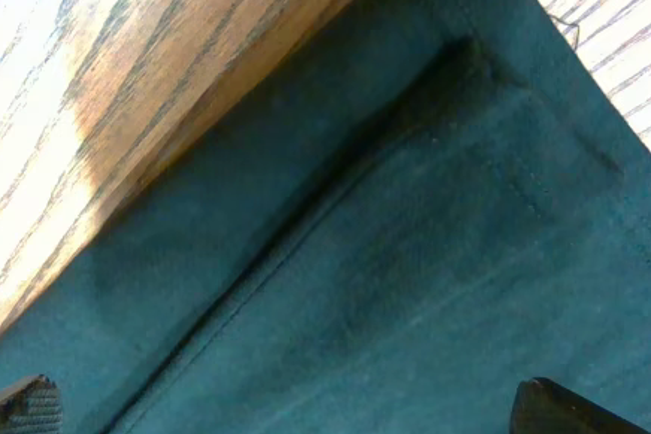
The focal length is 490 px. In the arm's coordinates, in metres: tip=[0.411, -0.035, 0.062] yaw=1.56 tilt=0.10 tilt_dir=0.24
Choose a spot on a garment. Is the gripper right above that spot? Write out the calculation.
Garment: pixel (420, 239)
Spot straight below the gripper: (281, 227)
Offset right in the image ≈ 0.045 m
Offset up in the image ≈ -0.004 m
Image right, in the arm's axes = (cos(yaw), sin(yaw)) = (cos(1.56), sin(1.56)) = (0.011, 1.000)
Image up, in the arm's axes = (-sin(yaw), cos(yaw)) = (-1.000, 0.011)
Move = offset right × image right + offset up × image up = 0.045 × (0.011, 1.000) + (-0.004) × (-1.000, 0.011) = (0.004, 0.045) m
Goal = tip + move = (0.411, -0.035) + (0.004, 0.045) = (0.415, 0.010) m
Distance to move = √(0.004² + 0.045²) = 0.045 m
Lined up (within 0.02 m)? 0.045 ≥ 0.02, so no
